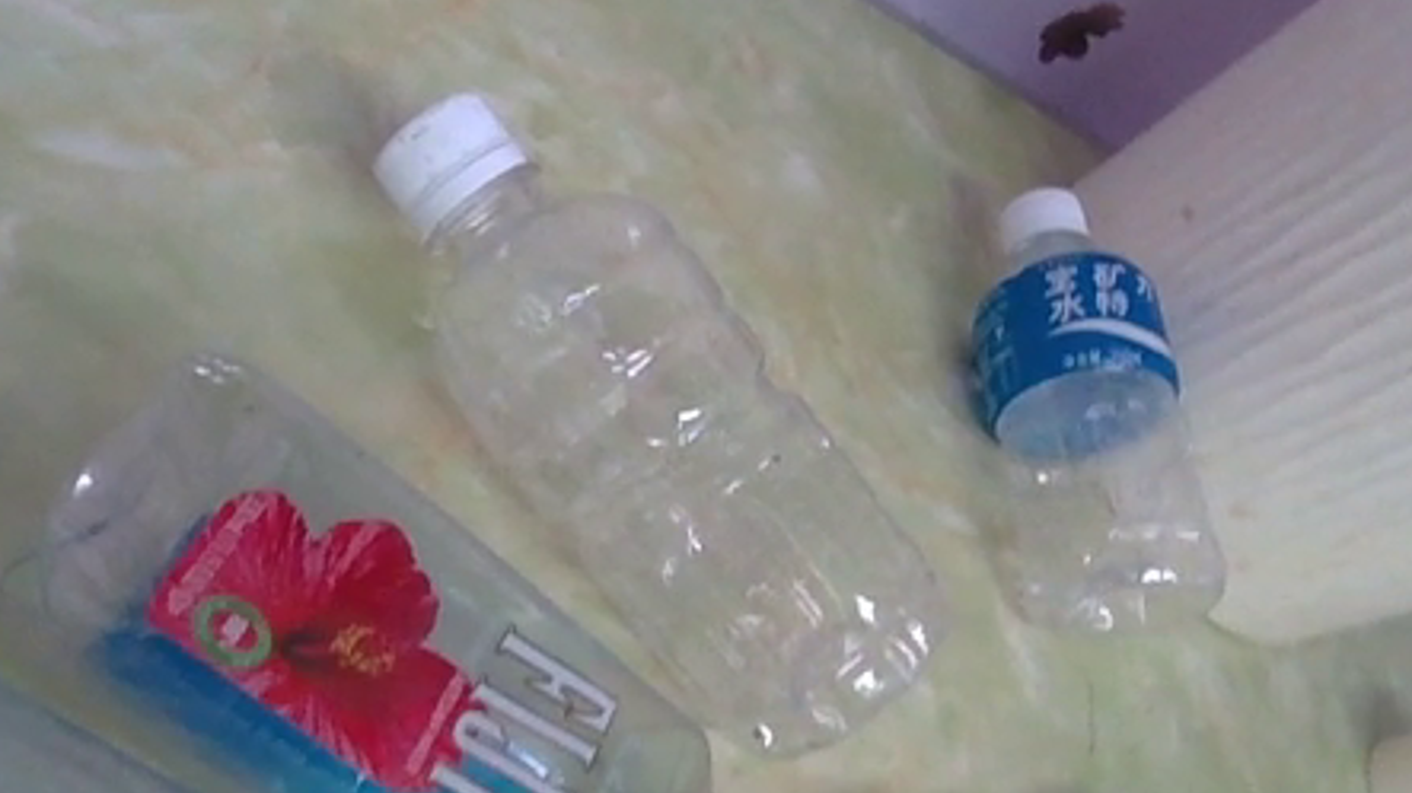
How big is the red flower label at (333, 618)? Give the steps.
Real span ~ 5.1 cm
Opposite edges: (201, 525), (461, 709)
Span in the image = sqrt((461 - 201)**2 + (709 - 525)**2) = 319 px
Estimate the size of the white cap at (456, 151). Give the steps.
Real span ~ 2.9 cm
Opposite edges: (394, 197), (499, 120)
Span in the image = sqrt((499 - 394)**2 + (197 - 120)**2) = 130 px
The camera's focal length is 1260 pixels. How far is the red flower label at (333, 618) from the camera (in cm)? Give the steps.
Distance = focal length * real span / span in the image = 1260 * 5.1 / 319 = 20.1 cm
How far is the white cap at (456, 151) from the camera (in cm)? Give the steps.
Distance = focal length * real span / span in the image = 1260 * 2.9 / 130 = 28.1 cm
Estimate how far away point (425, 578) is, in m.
0.213
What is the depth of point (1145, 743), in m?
0.435
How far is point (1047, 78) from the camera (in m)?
0.622
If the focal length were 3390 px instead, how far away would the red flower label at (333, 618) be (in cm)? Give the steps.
Distance = focal length * real span / span in the image = 3390 * 5.1 / 319 = 54.2 cm
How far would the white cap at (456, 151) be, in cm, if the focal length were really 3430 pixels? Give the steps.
Distance = focal length * real span / span in the image = 3430 * 2.9 / 130 = 76.5 cm
